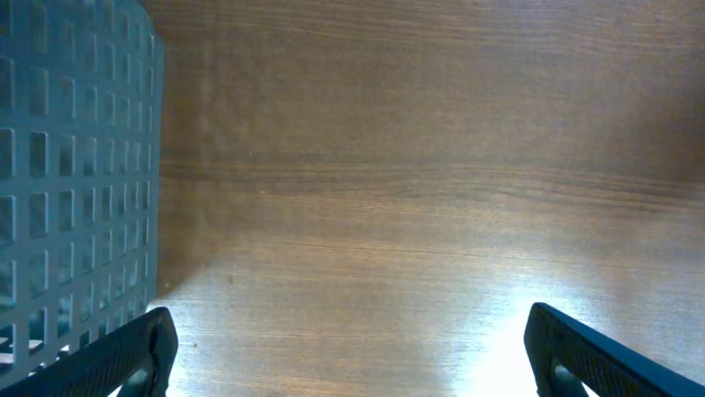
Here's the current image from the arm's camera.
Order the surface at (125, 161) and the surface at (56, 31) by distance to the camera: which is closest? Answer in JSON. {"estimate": "surface at (56, 31)"}
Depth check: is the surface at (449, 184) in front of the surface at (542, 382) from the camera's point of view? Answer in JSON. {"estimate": false}
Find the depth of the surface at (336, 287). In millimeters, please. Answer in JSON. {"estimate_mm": 413}
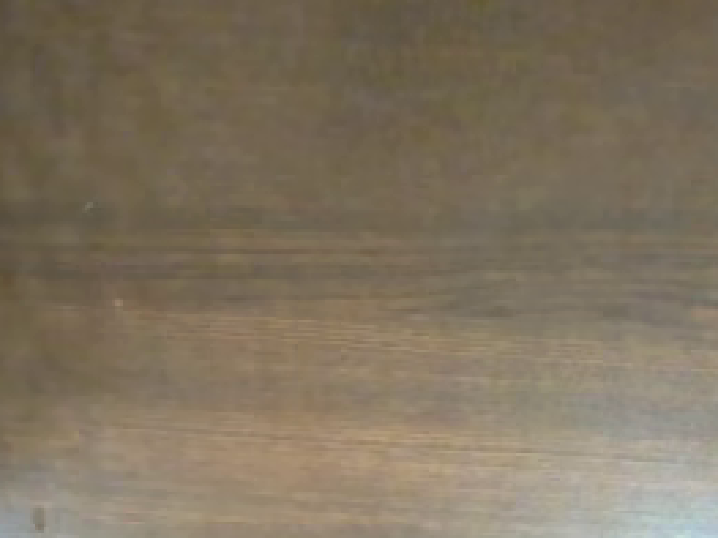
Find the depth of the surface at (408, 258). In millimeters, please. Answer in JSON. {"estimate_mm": 405}
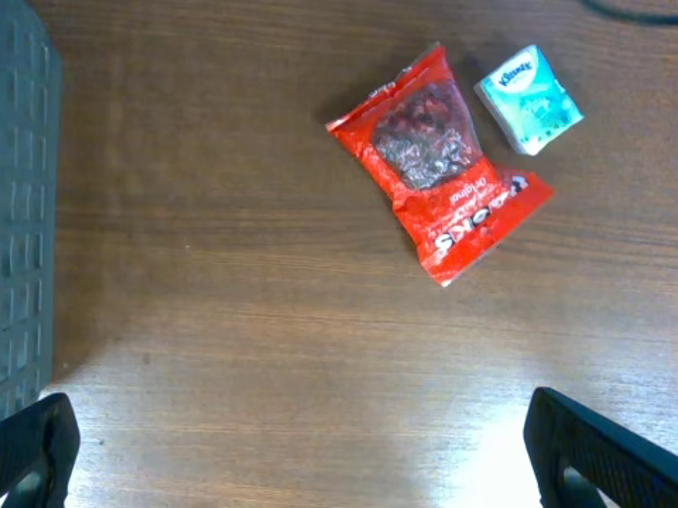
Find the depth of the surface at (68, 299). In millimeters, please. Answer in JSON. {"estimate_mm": 392}
